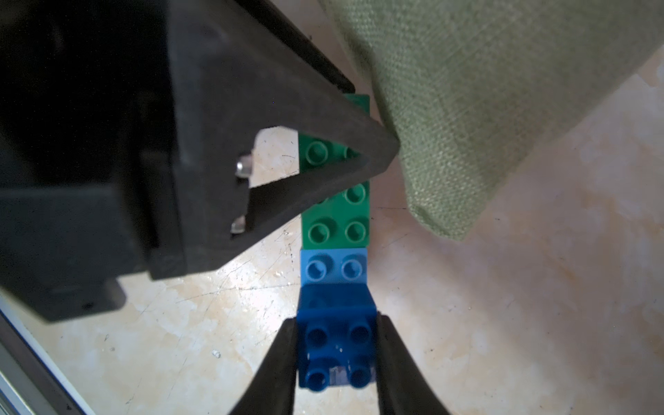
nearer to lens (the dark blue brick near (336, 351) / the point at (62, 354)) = dark blue brick near (336, 351)
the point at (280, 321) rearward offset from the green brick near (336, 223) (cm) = 7.9
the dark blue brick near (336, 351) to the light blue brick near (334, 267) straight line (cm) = 3.2
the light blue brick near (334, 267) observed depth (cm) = 11.0
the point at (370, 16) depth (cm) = 8.5
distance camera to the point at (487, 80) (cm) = 7.3
